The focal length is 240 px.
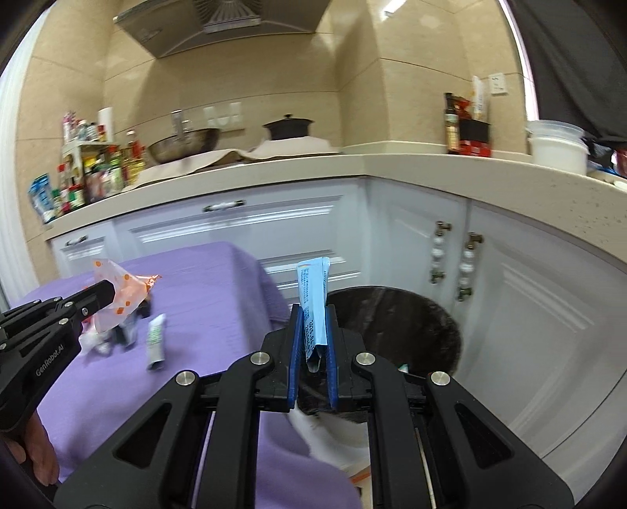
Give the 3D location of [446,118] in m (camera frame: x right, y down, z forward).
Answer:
(0.451, -0.458, 0.644)

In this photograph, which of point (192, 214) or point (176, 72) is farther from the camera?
point (176, 72)

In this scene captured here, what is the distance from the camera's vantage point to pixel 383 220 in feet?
2.13

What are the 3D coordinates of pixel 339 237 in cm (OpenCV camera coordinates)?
(7.7, -4.7, 74.6)

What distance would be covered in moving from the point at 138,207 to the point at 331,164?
0.58m

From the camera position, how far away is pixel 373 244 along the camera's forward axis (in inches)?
29.49

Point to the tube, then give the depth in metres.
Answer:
(312,290), 0.131 metres

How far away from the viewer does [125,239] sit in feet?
1.97

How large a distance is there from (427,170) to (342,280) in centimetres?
50.2

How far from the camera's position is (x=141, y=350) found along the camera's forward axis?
8.38 inches

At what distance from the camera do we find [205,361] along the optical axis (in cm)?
20.8

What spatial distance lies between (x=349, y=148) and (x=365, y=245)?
546 millimetres

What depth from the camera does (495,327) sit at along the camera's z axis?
0.28 meters

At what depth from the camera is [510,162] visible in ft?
0.65

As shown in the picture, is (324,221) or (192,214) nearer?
(192,214)

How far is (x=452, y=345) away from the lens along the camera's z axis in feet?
0.97

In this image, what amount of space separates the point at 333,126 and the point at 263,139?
1.212 feet

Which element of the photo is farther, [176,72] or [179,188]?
[176,72]
